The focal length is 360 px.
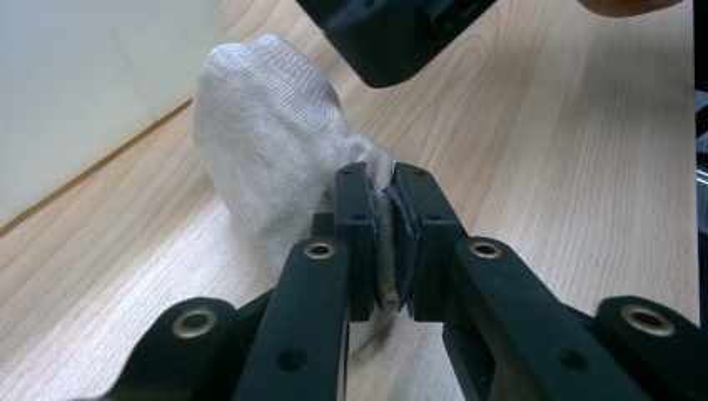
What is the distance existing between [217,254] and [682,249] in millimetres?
179

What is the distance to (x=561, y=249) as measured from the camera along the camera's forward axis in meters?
0.139

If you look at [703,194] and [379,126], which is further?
[703,194]

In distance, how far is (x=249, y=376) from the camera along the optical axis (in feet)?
0.141

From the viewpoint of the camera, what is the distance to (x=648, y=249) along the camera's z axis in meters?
0.141

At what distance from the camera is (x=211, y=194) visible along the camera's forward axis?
141 millimetres

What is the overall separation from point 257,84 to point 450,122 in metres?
0.110

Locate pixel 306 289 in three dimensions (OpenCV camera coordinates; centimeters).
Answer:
(-0.7, 1.4, 5.6)

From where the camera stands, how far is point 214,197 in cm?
14.0

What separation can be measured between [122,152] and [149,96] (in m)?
0.026

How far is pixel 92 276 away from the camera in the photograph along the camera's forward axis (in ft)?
0.396

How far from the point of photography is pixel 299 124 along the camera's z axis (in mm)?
91

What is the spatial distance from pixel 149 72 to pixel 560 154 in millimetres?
177

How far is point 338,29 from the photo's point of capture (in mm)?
85

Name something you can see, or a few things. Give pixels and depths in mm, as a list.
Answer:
- light grey sock (276, 141): 89 mm

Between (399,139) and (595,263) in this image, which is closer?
(595,263)

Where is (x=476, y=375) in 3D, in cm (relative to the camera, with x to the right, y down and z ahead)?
(2.1, 3.0, 6.1)

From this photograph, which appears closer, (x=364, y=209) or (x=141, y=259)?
(x=364, y=209)
